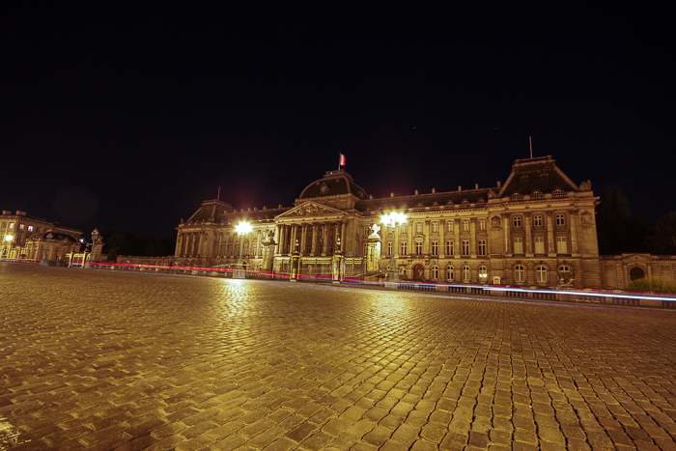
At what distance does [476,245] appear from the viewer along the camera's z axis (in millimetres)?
46000

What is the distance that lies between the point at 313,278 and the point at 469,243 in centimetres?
2574

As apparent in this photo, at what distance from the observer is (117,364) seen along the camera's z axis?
4105 mm

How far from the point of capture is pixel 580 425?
2.93 meters

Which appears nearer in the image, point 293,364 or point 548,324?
point 293,364

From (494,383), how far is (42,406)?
5112 millimetres

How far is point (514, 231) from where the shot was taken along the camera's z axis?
42188 millimetres

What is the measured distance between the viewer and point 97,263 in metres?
64.6

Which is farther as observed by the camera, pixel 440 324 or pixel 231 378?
pixel 440 324

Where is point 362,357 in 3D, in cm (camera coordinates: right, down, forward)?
(42, 224, 497)

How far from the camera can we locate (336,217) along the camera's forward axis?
55781 millimetres

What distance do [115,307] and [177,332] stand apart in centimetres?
428

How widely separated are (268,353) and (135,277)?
26.5 meters

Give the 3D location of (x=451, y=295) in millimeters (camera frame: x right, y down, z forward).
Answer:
(8718, 5342, 22594)

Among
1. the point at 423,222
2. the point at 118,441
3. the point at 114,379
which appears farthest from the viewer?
the point at 423,222

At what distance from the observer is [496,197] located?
145ft

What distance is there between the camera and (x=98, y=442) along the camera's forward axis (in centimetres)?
227

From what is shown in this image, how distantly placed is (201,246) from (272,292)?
2475 inches

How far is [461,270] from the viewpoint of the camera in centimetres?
4584

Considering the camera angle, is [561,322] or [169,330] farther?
[561,322]

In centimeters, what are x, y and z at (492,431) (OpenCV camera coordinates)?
(144, 192, 274)

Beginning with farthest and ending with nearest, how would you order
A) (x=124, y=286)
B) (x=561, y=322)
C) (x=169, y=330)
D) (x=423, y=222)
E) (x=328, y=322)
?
(x=423, y=222), (x=124, y=286), (x=561, y=322), (x=328, y=322), (x=169, y=330)

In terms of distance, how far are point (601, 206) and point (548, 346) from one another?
192 feet
